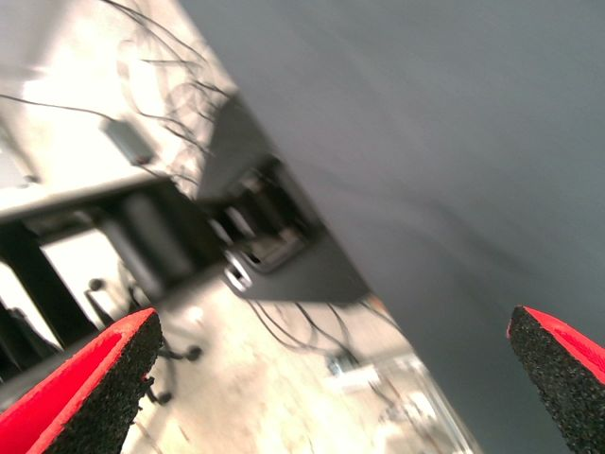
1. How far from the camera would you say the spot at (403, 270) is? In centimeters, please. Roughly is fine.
20 cm
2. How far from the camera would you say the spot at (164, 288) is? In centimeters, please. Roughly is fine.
45 cm
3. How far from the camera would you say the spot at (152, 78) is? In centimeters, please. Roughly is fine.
135 cm
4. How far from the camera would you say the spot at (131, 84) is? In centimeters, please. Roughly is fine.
140 cm
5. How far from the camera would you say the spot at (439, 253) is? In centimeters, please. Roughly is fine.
19 cm
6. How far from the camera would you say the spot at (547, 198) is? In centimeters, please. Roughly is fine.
16 cm
